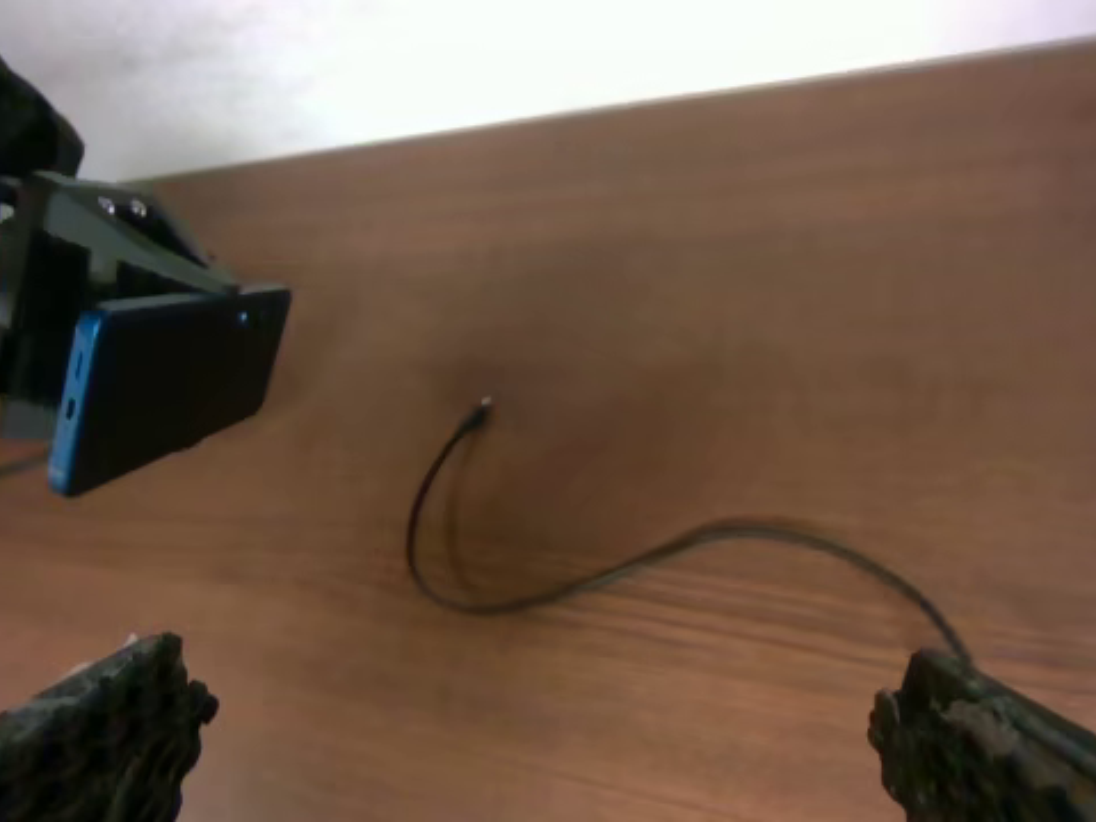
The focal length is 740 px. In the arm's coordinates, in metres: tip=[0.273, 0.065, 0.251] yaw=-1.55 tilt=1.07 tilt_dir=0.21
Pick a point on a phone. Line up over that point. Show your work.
Phone: at (172, 361)
Where the gripper would land: below the picture
Error right in the picture ≈ -0.198 m
Error up in the picture ≈ 0.167 m
Picture right, in the arm's axes = (cos(yaw), sin(yaw)) = (cos(-1.55), sin(-1.55)) = (0.021, -1.000)
Picture up, in the arm's axes = (-sin(yaw), cos(yaw)) = (1.000, 0.021)
Move = error right * picture right + error up * picture up = -0.198 * (0.021, -1.000) + 0.167 * (1.000, 0.021) = (0.163, 0.202) m
Goal = tip + move = (0.273, 0.065) + (0.163, 0.202) = (0.436, 0.267) m
Distance to move = sqrt(0.163^2 + 0.202^2) = 0.260 m
Lined up before the move (within 0.02 m)? 0.260 >= 0.02, so no
